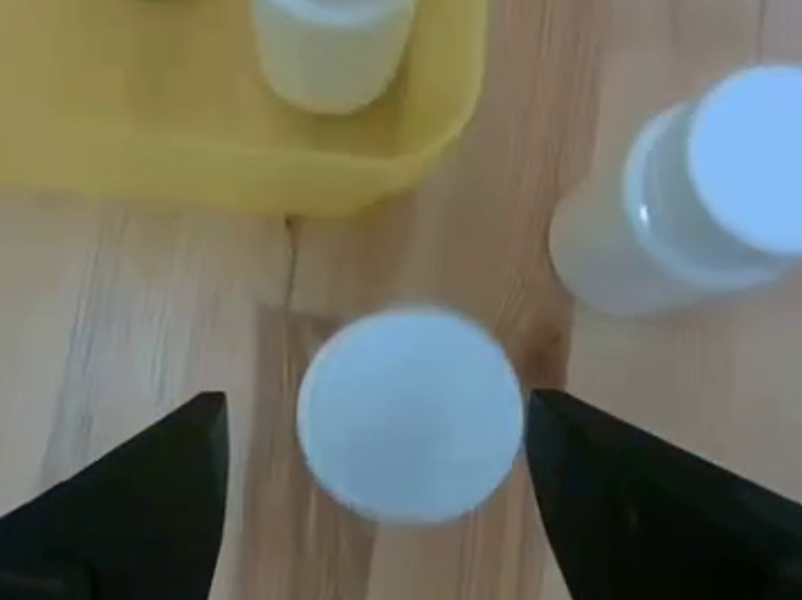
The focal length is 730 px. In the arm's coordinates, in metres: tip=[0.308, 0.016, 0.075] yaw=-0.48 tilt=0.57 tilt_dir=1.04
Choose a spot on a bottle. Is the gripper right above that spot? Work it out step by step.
Bottle: pixel (735, 196)
Where the gripper would land: (380, 427)
Offset right in the image ≈ 0.063 m
Offset up in the image ≈ 0.039 m
Image right, in the arm's axes = (cos(yaw), sin(yaw)) = (cos(-0.48), sin(-0.48)) = (0.887, -0.462)
Image up, in the arm's axes = (-sin(yaw), cos(yaw)) = (0.462, 0.887)
Move = offset right × image right + offset up × image up = 0.063 × (0.887, -0.462) + 0.039 × (0.462, 0.887) = (0.074, 0.005) m
Target = tip + move = (0.308, 0.016) + (0.074, 0.005) = (0.382, 0.021) m
Length of the move = √(0.074² + 0.005²) = 0.074 m
Lined up (within 0.02 m)? 0.074 ≥ 0.02, so no
